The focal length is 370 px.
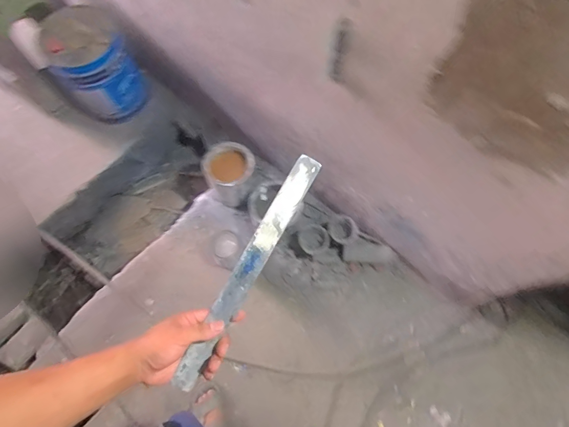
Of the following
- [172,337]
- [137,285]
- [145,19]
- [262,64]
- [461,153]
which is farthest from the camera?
[137,285]

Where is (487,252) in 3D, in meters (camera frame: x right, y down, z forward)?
(0.486, 0.094, 0.891)

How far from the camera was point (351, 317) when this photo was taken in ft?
4.330

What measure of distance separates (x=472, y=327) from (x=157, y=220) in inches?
51.99

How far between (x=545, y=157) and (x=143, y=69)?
1.283 m

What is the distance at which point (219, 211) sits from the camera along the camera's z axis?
1.420 metres

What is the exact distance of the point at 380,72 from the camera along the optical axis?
0.718 metres

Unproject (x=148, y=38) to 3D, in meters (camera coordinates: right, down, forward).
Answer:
(-0.453, -0.581, 1.239)

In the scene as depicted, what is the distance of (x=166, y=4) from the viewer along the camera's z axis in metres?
1.083

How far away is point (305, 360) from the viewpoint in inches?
49.90

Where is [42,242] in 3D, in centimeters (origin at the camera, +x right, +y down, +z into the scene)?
(-103.1, 12.3, 158.6)

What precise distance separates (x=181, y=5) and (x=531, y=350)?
1584 millimetres

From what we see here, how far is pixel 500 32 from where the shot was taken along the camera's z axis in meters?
0.502

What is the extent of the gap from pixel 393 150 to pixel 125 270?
101.3 cm

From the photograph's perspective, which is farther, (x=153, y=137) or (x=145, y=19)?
(x=153, y=137)

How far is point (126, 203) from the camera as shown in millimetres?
1636

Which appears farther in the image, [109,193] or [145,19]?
[109,193]

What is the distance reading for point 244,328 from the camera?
50.31 inches

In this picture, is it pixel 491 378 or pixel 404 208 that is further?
pixel 491 378

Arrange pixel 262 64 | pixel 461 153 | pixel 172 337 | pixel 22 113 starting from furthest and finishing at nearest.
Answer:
pixel 22 113
pixel 262 64
pixel 461 153
pixel 172 337

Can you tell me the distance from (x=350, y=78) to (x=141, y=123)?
1.091 m

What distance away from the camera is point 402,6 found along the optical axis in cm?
58.2

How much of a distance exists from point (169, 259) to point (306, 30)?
936 mm
